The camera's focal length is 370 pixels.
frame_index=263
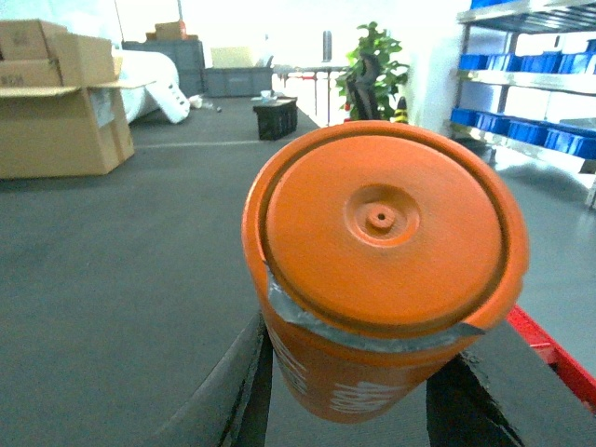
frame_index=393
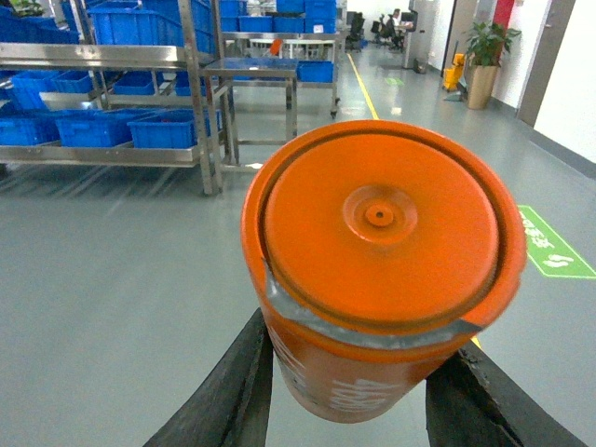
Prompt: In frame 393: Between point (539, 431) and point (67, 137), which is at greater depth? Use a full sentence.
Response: As for point (539, 431) and point (67, 137), the farther away is point (67, 137).

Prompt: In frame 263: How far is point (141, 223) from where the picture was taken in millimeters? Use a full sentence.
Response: Judging by eye, point (141, 223) is 798 millimeters from the camera.

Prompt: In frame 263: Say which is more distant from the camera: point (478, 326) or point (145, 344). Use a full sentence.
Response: Comparing point (145, 344) and point (478, 326), the more distant object is point (145, 344).

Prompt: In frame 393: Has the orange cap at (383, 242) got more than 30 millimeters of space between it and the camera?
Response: yes

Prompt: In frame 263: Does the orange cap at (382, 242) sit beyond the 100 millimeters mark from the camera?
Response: no

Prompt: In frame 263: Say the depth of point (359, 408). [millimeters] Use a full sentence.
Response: The scene depth at point (359, 408) is 88 millimeters.

